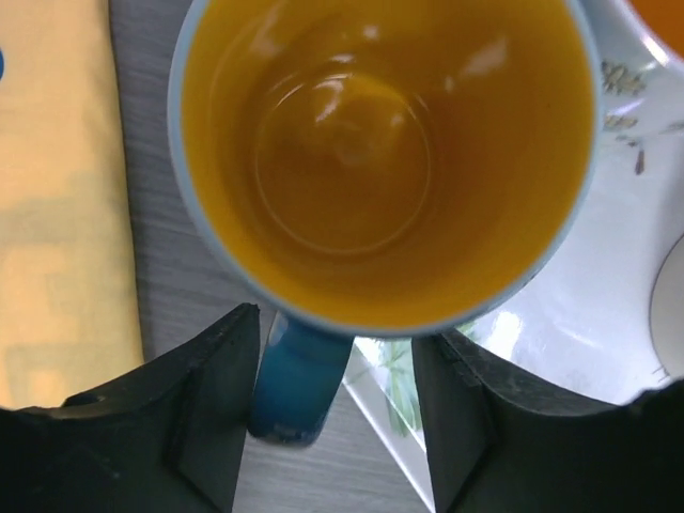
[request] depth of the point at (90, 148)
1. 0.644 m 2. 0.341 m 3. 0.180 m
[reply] 3
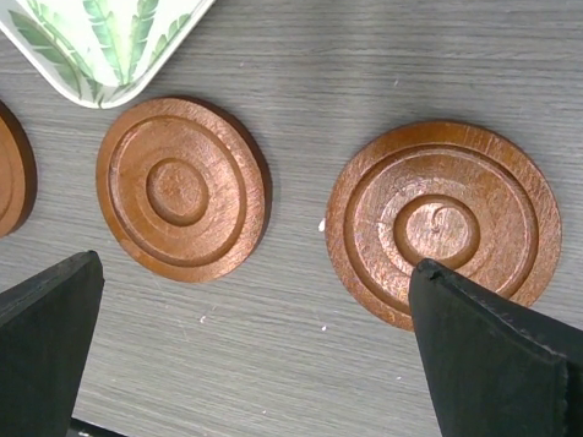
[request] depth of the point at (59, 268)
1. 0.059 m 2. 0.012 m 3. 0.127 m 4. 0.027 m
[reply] 3
